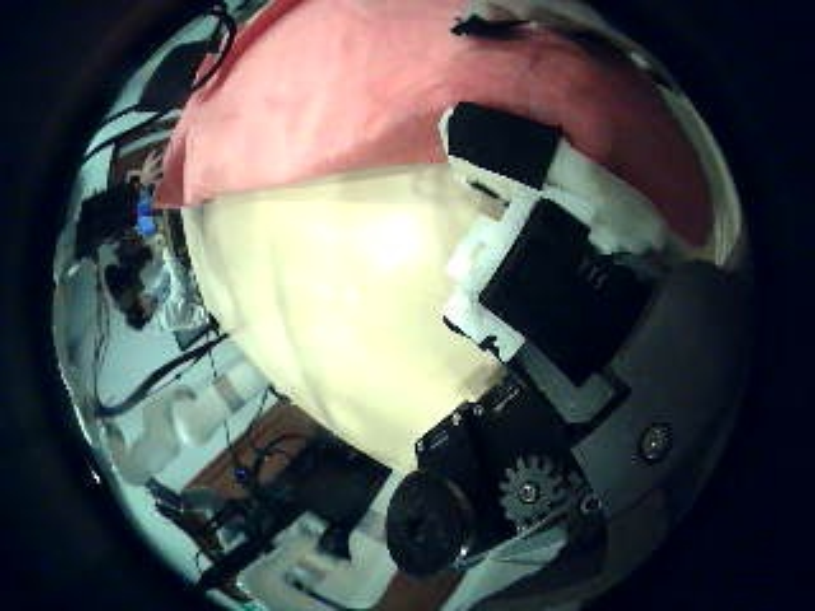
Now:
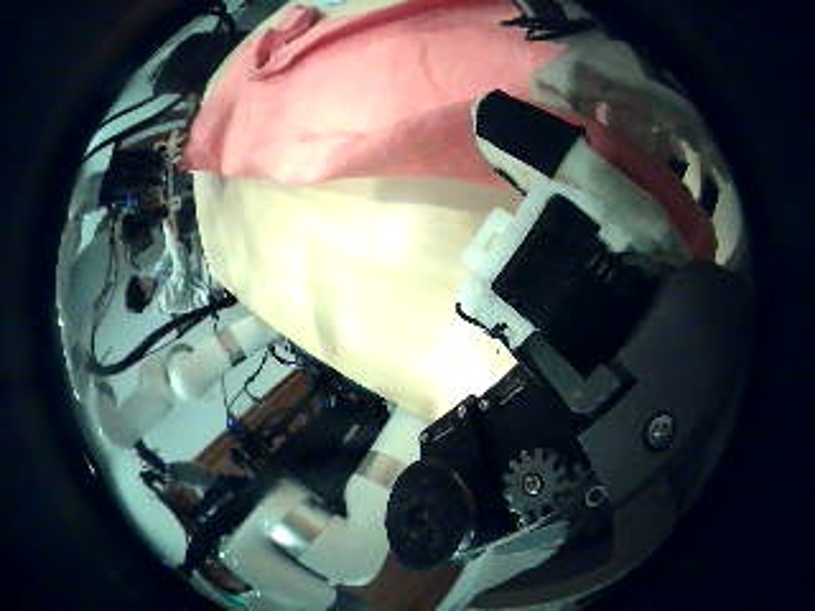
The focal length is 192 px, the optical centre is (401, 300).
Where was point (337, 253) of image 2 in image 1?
[321, 360]
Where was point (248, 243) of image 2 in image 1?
[232, 302]
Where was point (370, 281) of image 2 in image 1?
[361, 396]
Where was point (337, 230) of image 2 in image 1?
[317, 341]
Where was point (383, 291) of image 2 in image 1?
[376, 408]
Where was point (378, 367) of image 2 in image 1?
[375, 448]
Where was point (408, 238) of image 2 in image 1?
[402, 381]
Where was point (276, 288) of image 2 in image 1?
[266, 354]
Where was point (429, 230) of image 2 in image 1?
[427, 382]
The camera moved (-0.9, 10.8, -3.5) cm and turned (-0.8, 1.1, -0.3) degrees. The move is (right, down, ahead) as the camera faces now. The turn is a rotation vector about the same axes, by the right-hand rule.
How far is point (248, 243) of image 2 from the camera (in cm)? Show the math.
Match in image 1: (232, 302)
Lens distortion: too large to triangulate
Depth by eye ≈ 29.8 cm
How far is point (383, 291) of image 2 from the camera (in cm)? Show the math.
Match in image 1: (376, 408)
Lens distortion: too large to triangulate
Depth by eye ≈ 20.0 cm
